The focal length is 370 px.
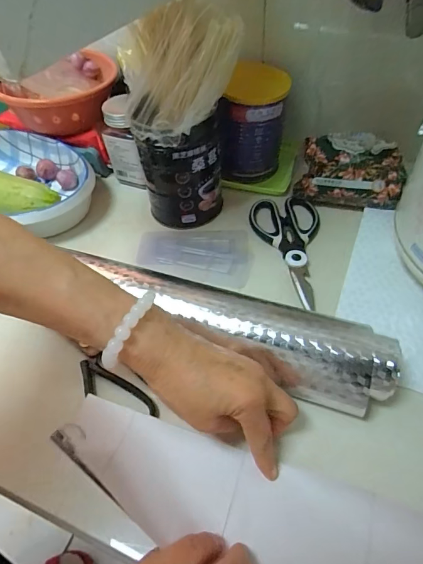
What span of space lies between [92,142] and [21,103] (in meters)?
0.101

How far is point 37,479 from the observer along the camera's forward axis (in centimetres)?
30.6

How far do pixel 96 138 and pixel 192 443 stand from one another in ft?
1.478

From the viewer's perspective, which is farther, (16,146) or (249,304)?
(16,146)

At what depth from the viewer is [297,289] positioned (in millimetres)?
417

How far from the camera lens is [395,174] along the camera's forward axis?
44.8cm

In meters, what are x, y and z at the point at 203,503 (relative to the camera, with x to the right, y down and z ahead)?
(-0.006, 0.169, 0.283)

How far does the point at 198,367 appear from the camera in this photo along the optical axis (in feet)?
0.874

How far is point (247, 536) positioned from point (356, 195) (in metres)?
0.390

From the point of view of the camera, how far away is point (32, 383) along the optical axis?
0.358 m

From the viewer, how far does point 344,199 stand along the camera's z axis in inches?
18.87

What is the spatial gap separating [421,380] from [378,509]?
12.4cm

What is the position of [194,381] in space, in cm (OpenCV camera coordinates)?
(-1.2, 7.0, 26.1)

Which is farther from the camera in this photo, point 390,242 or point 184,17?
point 390,242

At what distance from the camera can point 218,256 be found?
1.483ft

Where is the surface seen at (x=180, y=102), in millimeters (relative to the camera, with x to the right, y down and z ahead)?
(-31, -178, 367)

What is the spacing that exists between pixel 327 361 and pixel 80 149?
0.466m

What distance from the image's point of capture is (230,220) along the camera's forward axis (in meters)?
0.497

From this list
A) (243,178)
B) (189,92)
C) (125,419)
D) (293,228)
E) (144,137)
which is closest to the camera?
(125,419)

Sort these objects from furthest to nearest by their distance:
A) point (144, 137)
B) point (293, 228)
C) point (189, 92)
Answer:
point (293, 228)
point (144, 137)
point (189, 92)

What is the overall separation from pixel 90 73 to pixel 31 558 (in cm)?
104.8

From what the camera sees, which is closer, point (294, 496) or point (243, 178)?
point (294, 496)

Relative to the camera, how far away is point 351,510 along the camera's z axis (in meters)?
0.275
